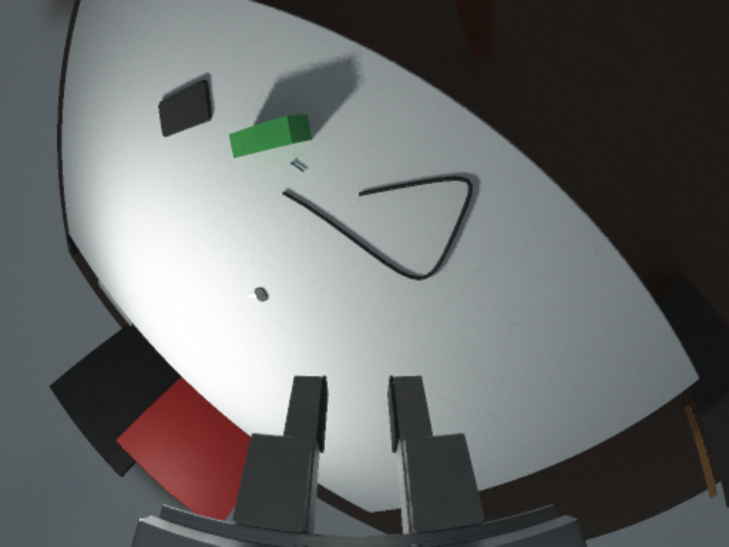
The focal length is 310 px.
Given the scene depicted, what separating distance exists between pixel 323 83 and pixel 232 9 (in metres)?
0.211

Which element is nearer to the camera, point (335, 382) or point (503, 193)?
point (503, 193)

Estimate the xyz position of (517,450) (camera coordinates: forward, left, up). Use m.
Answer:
(0.480, -0.299, -0.346)

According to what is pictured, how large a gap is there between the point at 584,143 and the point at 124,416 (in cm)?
280.5

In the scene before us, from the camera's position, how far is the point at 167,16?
0.333m

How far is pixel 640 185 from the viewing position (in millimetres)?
849

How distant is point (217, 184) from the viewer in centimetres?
45.6

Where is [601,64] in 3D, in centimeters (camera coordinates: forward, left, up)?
(71.4, -88.4, 77.8)

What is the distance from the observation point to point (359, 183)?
367 millimetres

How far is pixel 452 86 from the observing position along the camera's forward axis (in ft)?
3.273

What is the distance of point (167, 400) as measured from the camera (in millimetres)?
1517

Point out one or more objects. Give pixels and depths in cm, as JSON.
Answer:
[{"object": "key", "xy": [259, 294], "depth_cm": 52.7}, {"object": "block", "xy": [271, 136], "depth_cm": 33.1}, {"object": "phone", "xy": [185, 108], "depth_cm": 40.1}]

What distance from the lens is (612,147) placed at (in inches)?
33.18

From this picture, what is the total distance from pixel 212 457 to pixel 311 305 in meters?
1.624

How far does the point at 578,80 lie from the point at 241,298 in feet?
4.284

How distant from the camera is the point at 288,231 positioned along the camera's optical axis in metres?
0.443

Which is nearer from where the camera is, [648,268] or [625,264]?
[625,264]
